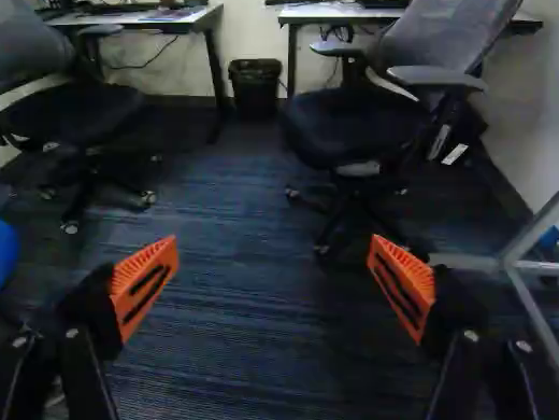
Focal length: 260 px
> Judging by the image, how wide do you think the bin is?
0.32 m or so.
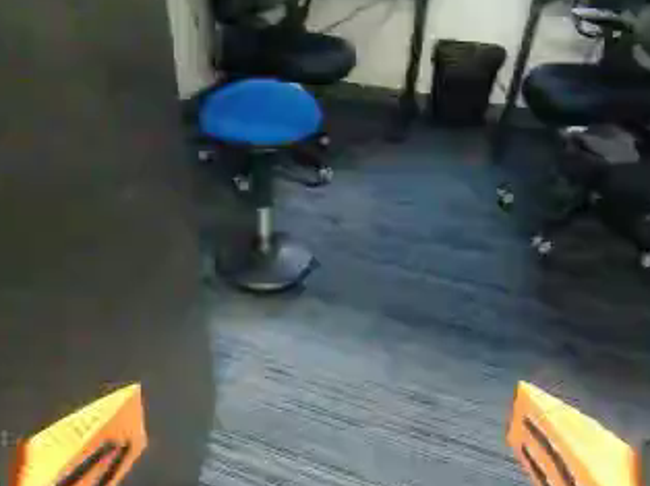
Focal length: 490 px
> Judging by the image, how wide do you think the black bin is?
0.31 m or so.
